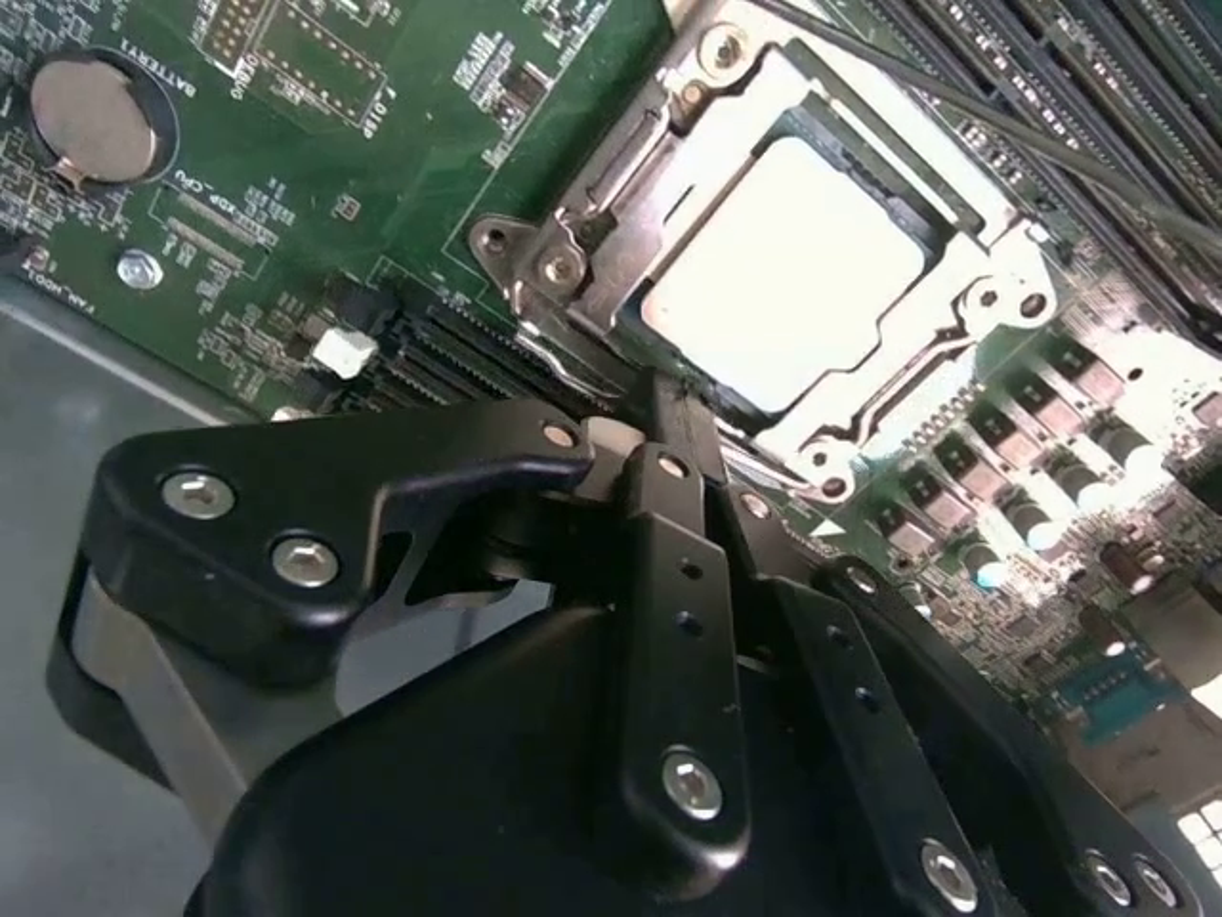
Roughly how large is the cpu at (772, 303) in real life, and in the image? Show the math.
Actual span: about 4.4 cm
Opposite edges: (714, 375), (864, 192)
Span in pixels = sqrt((864 - 714)^2 + (375 - 192)^2) = 237 px
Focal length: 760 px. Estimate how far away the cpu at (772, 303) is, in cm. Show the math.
Distance = focal length * actual span / span in pixels = 760 * 4.4 / 237 = 14.1 cm
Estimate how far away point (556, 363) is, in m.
0.16
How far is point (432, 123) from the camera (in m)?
0.14
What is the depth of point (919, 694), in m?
0.10
